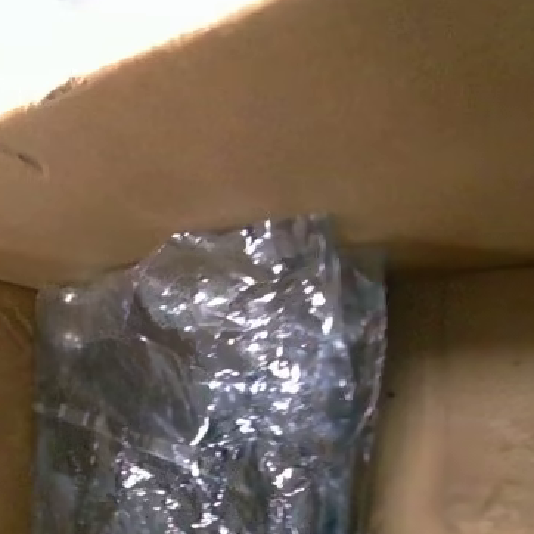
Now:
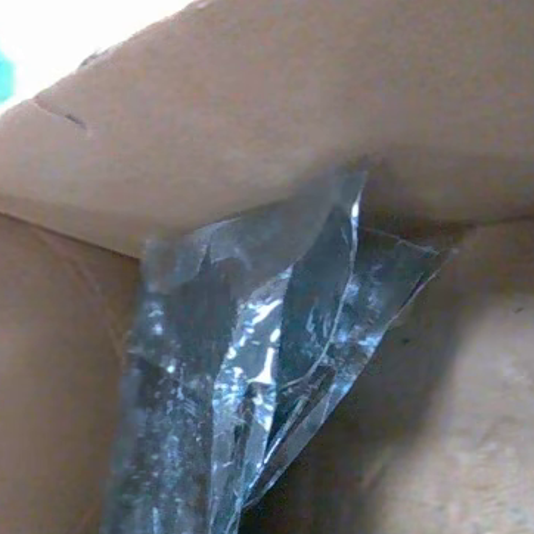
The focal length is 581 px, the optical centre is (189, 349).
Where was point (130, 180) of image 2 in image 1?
[85, 225]
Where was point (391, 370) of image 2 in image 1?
[377, 428]
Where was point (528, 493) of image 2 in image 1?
out of view
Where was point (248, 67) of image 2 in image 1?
[261, 107]
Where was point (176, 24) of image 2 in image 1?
[182, 53]
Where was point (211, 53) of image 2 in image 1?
[219, 90]
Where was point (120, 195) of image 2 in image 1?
[70, 240]
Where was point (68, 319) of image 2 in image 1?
[4, 376]
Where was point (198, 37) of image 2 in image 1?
[207, 70]
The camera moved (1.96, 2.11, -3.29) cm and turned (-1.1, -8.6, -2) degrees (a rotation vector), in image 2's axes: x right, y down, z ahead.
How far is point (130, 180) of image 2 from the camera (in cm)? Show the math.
In image 1: (85, 225)
Lens distortion: small
With the camera's turn undone = (85, 225) rotated by (1.1, 8.6, 2) degrees = (178, 213)
Parallax in x = 178 - 130 = 48 px
Pixels from centre = 178 - 189 = -11 px
Depth = (focal length * move right - pixels from centre * move ahead) / parallax = (581 * 1.96 - (-11) * (-3.29)) / 48 = (1138.76 - 36.19) / 48 = 1102.57 / 48 = 23.0 cm
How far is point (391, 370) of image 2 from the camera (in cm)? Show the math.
In image 1: (377, 428)
Lens distortion: small
With the camera's turn undone = (377, 428) rotated by (1.1, 8.6, 2) degrees = (475, 430)
Parallax in x = 475 - 391 = 84 px
Pixels from centre = 475 - 189 = 286 px
Depth = (focal length * move right - pixels from centre * move ahead) / parallax = (581 * 1.96 - 286 * (-3.29)) / 84 = (1138.76 - (-940.94)) / 84 = 2079.7 / 84 = 24.8 cm
